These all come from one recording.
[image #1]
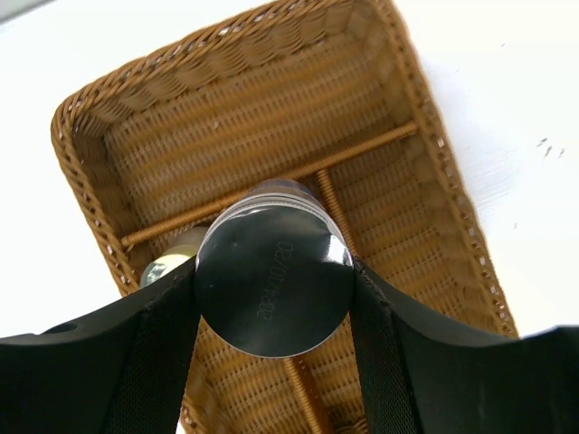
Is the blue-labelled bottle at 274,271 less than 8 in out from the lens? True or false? true
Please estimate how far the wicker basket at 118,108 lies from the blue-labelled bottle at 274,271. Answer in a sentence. Measured in 3D, the distance from the wicker basket at 118,108 to the blue-labelled bottle at 274,271 is 10.2 in.
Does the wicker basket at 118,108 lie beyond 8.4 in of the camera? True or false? true
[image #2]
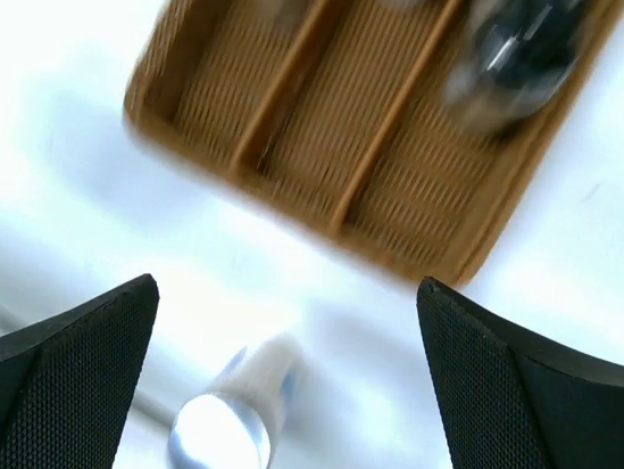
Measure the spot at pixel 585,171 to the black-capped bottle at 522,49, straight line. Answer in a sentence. The distance separating the spot at pixel 585,171 and the black-capped bottle at 522,49 is roughly 6.5 in.
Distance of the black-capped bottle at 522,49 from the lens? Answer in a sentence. From where the picture was taken, the black-capped bottle at 522,49 is about 9.8 in away.
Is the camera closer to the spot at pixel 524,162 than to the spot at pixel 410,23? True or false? true
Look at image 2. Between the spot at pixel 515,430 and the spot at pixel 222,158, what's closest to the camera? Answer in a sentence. Between the spot at pixel 515,430 and the spot at pixel 222,158, the one closer to the camera is the spot at pixel 515,430.
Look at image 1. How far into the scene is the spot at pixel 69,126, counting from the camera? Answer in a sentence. Seen from the camera, the spot at pixel 69,126 lies at a depth of 10.9 in.
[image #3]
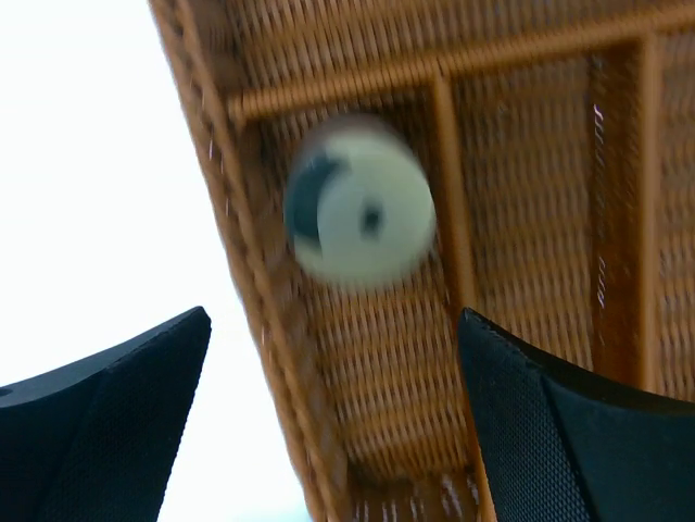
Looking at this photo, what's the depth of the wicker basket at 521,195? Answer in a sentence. In this image, the depth of the wicker basket at 521,195 is roughly 9.3 in.
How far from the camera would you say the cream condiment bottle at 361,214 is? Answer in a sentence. The cream condiment bottle at 361,214 lies at roughly 5.2 in from the camera.
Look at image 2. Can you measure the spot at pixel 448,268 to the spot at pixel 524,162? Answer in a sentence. The real-world distance between the spot at pixel 448,268 and the spot at pixel 524,162 is approximately 3.6 in.
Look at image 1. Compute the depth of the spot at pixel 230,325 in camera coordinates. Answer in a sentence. The camera sees the spot at pixel 230,325 at a depth of 4.8 in.
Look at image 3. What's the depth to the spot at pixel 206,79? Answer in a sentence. The spot at pixel 206,79 lies at roughly 6.8 in from the camera.
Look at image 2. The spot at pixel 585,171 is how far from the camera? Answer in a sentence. The scene depth at the spot at pixel 585,171 is 14.3 in.
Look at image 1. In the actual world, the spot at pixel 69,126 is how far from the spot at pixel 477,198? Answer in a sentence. The vector from the spot at pixel 69,126 to the spot at pixel 477,198 has a length of 14.6 in.
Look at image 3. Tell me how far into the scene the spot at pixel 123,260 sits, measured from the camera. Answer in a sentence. The distance between the camera and the spot at pixel 123,260 comes out to 10.3 in.
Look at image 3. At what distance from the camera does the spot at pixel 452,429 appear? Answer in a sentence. The z-distance from the camera to the spot at pixel 452,429 is 11.4 in.
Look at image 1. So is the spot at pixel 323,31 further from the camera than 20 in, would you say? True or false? false
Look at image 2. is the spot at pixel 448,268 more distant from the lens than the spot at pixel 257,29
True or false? false
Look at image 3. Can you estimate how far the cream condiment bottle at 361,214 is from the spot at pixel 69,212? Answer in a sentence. A straight line from the spot at pixel 69,212 to the cream condiment bottle at 361,214 would be 8.2 in long.
